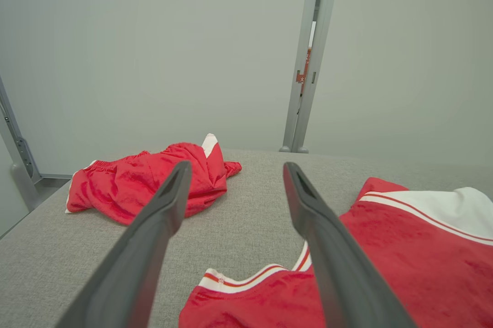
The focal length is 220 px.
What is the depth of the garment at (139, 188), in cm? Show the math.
True span ≈ 25.3 cm
Edge pixels: (66, 206), (240, 165)
Span in pixels = √((240 - 66)² + (206 - 165)²) = 179 px
Depth = focal length · true span / span in pixels = 220 · 25.3 / 179 = 31.1 cm
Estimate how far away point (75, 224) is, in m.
0.28
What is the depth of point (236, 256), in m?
0.24
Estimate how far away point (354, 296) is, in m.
0.05
